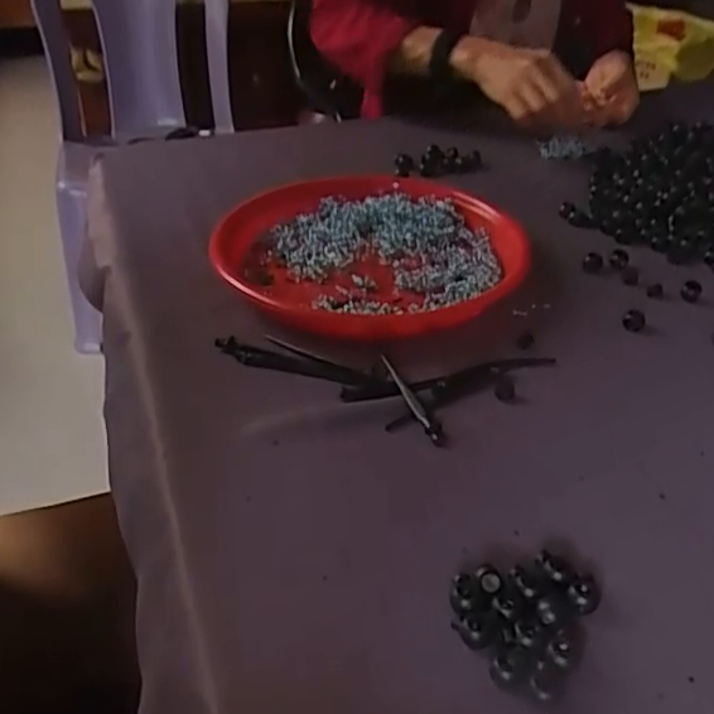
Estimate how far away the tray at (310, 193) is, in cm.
63.7
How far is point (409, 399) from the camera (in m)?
0.491
